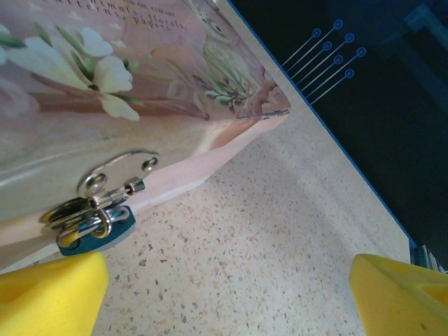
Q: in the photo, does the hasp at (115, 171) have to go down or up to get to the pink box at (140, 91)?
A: up
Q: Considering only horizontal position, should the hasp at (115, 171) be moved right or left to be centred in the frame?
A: right
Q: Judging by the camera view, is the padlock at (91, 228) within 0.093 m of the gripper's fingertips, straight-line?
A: yes
